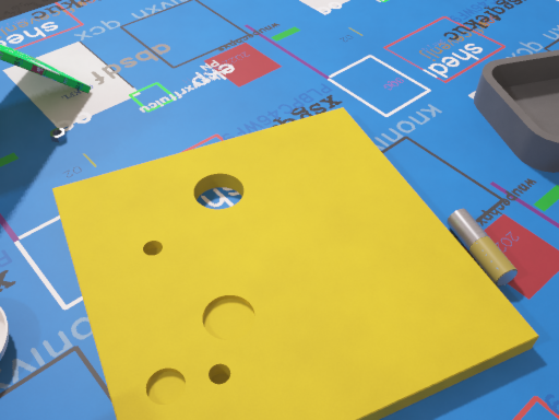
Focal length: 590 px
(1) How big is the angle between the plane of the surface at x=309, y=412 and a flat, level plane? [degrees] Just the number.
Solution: 0
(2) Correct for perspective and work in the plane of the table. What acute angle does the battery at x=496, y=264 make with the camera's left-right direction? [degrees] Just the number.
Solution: 68
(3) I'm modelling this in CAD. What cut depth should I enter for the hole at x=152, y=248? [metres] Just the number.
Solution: 0.007
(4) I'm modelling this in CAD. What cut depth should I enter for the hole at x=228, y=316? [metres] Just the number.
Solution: 0.003
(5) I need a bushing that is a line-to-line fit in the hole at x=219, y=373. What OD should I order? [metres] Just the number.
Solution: 0.011
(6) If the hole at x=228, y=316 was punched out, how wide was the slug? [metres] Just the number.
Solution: 0.027
